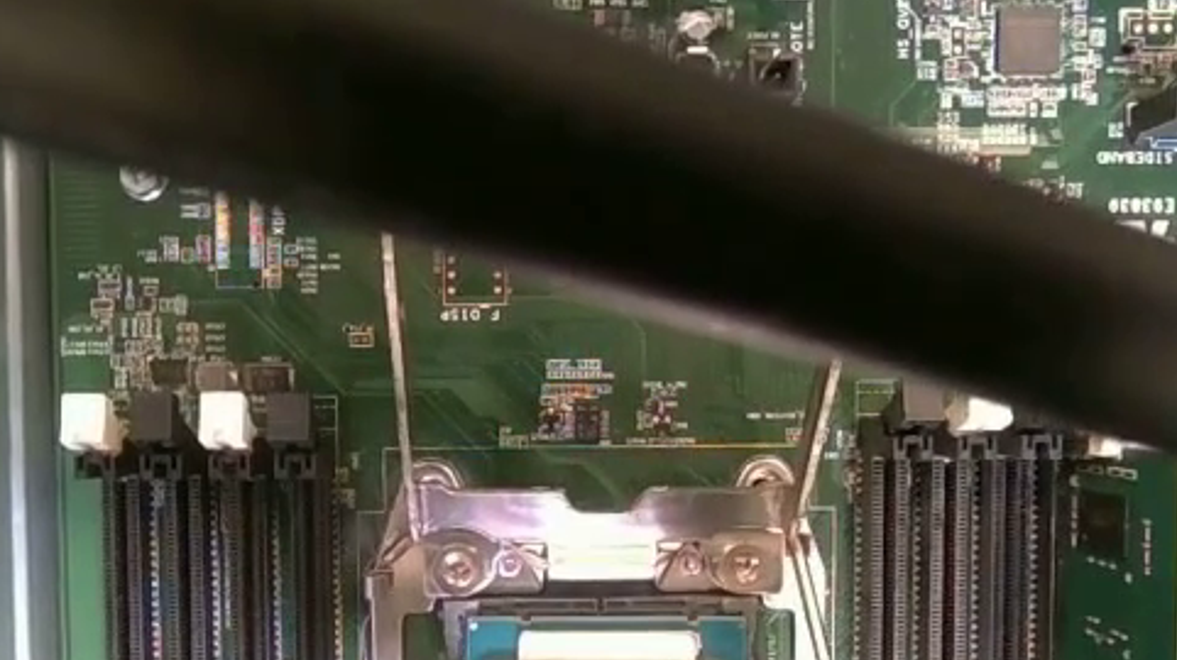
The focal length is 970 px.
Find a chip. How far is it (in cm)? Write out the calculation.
Pixel: (1028, 52)
Edge pixels: (1028, 6), (1028, 74)
Size in pixels = 74 − 6 = 68 px
Physical size ≈ 1.1 cm
Distance from the camera = focal length × physical size ÷ size in pixels = 970 × 1.1 ÷ 68 = 15.7 cm
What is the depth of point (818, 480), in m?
0.161
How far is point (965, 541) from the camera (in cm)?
15.8
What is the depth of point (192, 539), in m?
0.156
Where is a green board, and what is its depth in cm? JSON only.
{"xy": [192, 275], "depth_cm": 15.8}
